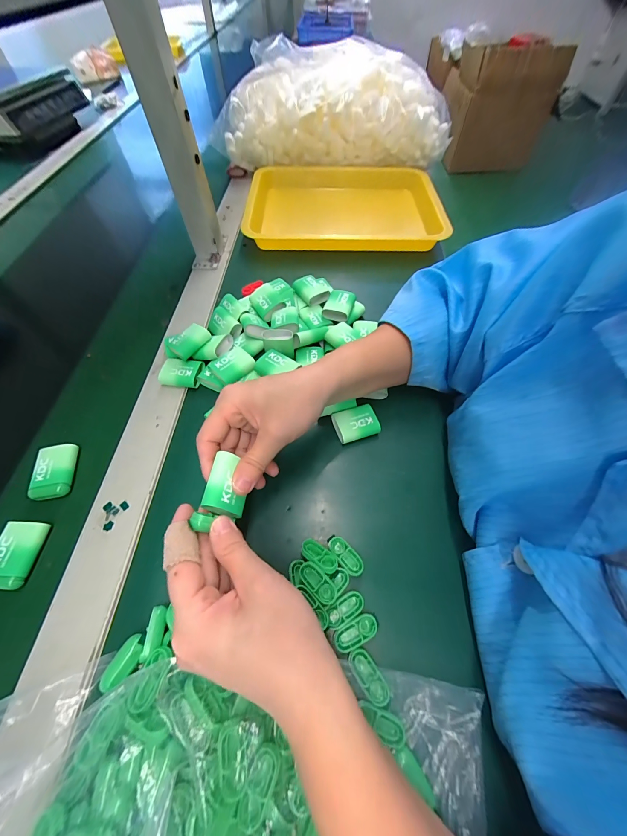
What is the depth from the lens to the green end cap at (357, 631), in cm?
22.0
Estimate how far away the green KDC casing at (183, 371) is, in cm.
34.2
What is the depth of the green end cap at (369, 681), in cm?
20.7
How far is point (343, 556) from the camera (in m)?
0.244
